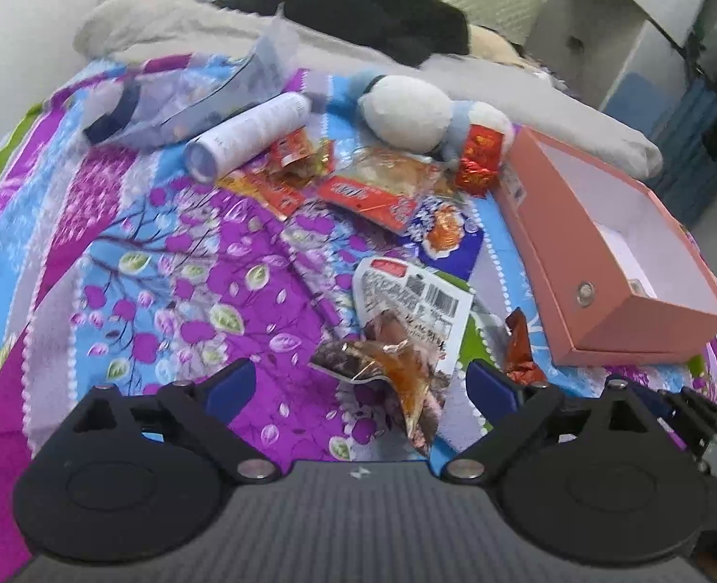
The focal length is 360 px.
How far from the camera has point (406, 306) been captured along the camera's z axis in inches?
11.99

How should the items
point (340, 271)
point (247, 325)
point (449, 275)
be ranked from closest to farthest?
point (247, 325) < point (340, 271) < point (449, 275)

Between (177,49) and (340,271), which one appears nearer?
(340,271)

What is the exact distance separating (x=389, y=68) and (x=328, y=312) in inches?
21.70

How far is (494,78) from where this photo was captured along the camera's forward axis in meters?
0.77

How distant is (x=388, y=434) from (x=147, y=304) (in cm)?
20.8

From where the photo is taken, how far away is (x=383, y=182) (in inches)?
15.40

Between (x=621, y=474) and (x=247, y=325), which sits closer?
(x=621, y=474)

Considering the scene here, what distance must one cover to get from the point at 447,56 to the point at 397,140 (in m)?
0.59

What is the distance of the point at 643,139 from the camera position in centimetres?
87.2

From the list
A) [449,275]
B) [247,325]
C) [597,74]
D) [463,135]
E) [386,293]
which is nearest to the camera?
[247,325]

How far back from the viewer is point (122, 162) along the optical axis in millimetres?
334

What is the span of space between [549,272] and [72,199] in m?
0.54

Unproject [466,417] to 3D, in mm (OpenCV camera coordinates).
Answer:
(85, 100, 260)

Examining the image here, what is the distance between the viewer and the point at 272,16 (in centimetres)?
56.3

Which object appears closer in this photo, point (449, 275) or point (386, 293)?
point (386, 293)

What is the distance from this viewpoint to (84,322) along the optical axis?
0.663 feet

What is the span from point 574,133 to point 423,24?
488 mm

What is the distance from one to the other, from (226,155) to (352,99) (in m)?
0.25

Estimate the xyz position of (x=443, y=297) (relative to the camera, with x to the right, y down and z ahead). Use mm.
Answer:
(79, 6, 329)

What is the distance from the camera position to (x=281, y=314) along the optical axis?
27.9 cm

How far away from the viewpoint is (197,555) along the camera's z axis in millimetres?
37

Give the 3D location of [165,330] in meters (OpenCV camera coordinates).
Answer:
(-0.146, 0.031, 0.240)
